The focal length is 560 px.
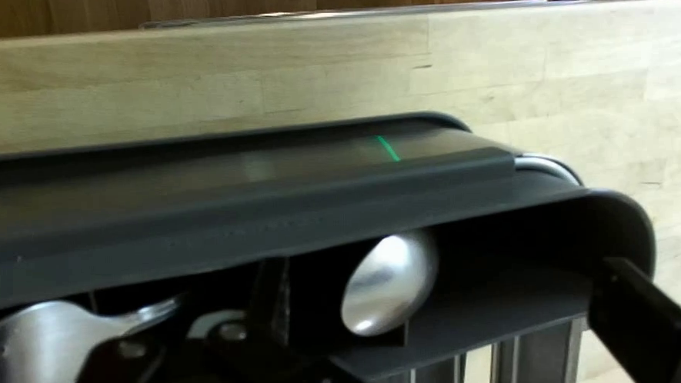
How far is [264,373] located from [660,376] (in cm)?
9.0

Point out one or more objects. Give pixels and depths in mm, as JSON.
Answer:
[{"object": "fork", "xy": [43, 353], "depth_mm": 134}, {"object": "spoon", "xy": [391, 284], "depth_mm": 177}]

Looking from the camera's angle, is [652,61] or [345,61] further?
[652,61]

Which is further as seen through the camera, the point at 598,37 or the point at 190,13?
the point at 190,13

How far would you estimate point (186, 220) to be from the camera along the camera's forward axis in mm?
174

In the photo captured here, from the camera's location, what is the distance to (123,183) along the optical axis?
0.668 ft

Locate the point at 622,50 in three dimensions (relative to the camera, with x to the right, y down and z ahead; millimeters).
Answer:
(188, -94, 385)

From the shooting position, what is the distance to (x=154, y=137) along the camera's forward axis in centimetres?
28.0

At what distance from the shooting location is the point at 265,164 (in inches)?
8.76

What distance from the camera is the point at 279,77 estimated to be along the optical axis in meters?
0.296

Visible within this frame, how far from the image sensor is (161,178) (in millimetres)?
208

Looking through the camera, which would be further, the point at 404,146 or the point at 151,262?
the point at 404,146

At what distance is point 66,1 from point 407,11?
3.020 ft

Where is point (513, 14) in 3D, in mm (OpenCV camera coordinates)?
(102, -104, 341)

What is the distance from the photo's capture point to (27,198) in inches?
7.48

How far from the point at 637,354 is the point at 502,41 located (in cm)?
24.8

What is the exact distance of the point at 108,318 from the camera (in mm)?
149
